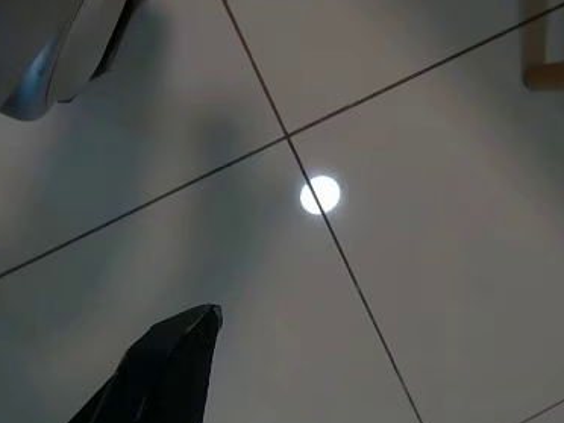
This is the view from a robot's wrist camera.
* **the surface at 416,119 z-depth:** 68.6 centimeters.
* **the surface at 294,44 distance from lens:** 63.0 centimeters.
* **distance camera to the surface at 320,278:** 74.9 centimeters.
